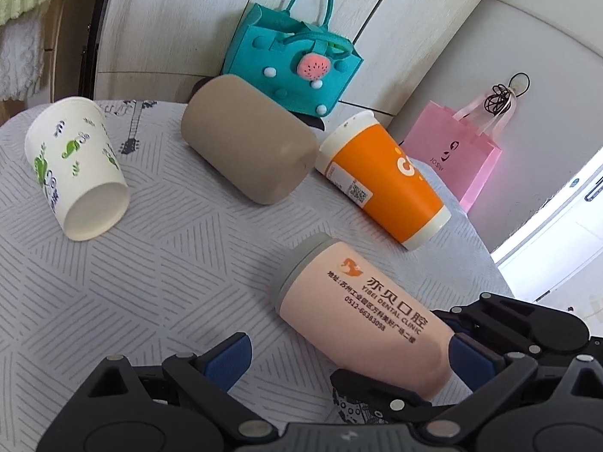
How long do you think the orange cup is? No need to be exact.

14 cm

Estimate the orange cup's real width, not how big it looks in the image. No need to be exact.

7 cm

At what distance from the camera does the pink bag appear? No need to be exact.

88 cm

